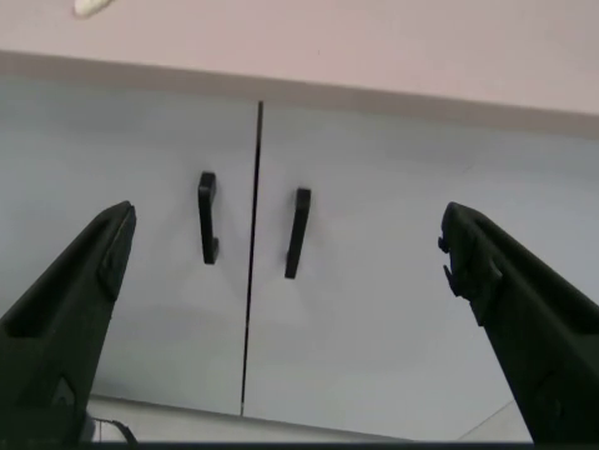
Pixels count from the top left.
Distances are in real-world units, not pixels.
pixel (x=20, y=148) to pixel (x=330, y=71) dist	26.1 centimeters
pixel (x=20, y=148) depth value	31.9 centimeters
distance from camera to pixel (x=135, y=330)	56.6 centimeters
pixel (x=365, y=374) to pixel (x=273, y=115) depth separation	31.7 centimeters
point-to-point distance pixel (x=119, y=406)–pixel (x=428, y=71)	84.4 centimeters
lens-to-pixel (x=119, y=406) distance	80.1 centimeters
